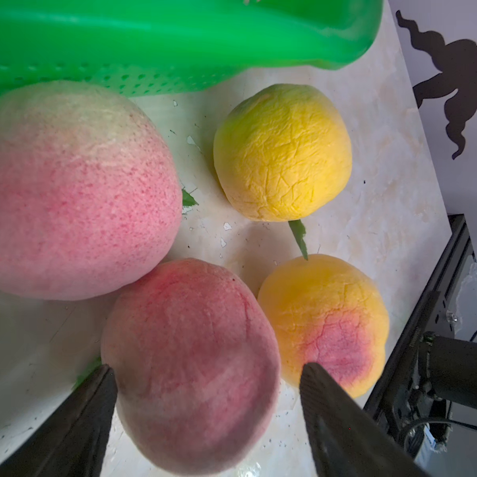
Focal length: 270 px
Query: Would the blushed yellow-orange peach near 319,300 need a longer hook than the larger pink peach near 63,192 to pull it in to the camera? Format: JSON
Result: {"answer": "yes"}
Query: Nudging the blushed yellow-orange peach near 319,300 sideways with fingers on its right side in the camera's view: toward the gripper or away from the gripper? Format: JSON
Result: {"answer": "toward the gripper"}
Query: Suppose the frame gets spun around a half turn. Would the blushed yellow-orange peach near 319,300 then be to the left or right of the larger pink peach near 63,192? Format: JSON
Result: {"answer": "left"}
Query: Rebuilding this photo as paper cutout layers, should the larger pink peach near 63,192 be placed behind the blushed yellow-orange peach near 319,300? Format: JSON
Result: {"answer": "no"}
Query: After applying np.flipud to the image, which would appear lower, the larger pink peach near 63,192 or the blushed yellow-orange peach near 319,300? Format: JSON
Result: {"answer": "the larger pink peach"}
